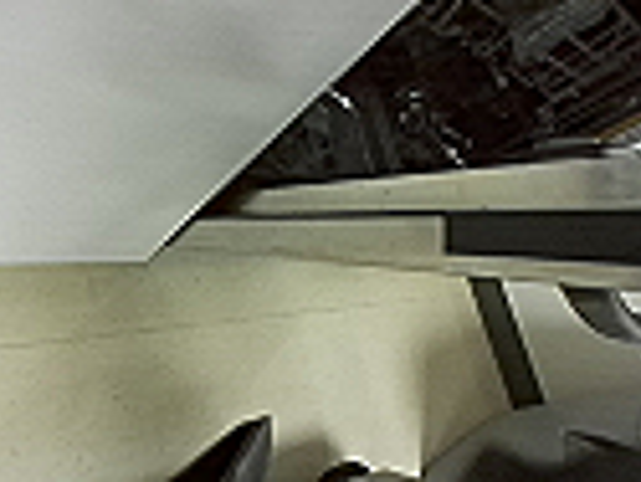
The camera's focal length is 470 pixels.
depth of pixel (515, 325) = 57 inches
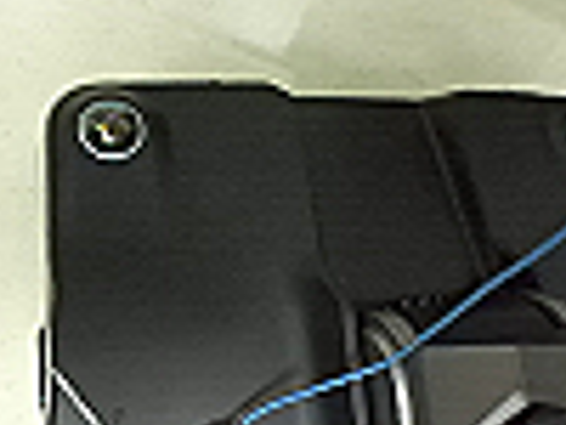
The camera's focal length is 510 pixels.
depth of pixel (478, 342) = 13 inches
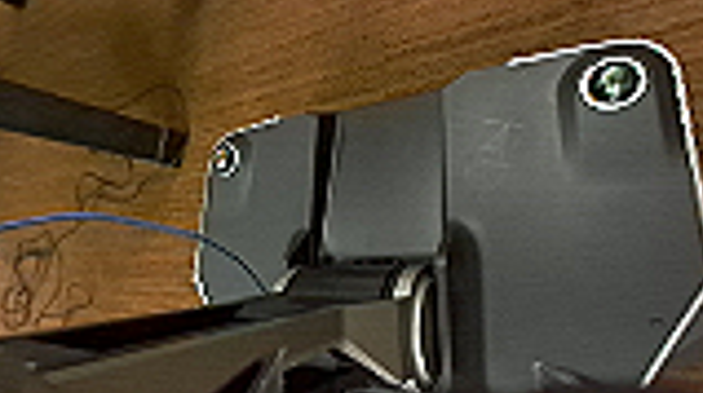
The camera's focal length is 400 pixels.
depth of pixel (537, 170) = 17 inches
